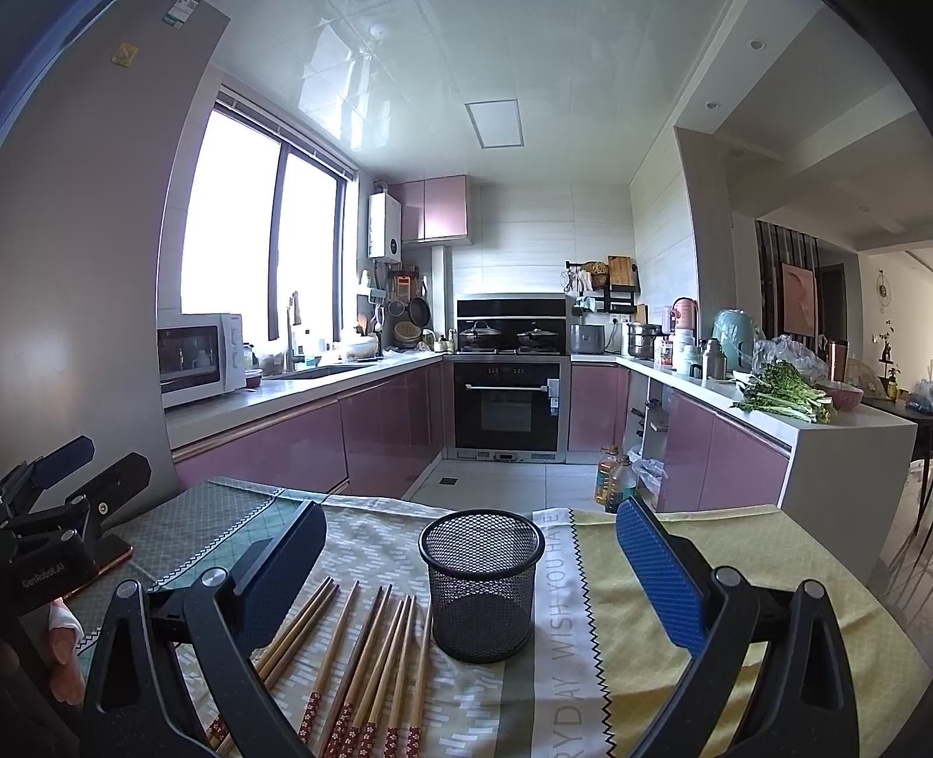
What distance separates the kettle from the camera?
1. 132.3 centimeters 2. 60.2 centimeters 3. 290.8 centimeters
1.
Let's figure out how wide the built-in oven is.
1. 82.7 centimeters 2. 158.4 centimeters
1.
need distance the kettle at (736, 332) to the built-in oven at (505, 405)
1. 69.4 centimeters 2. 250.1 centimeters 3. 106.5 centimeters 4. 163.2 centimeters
4.
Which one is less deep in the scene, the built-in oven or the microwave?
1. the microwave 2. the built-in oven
1.
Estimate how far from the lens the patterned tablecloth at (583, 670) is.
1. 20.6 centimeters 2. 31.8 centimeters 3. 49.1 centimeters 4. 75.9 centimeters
1.
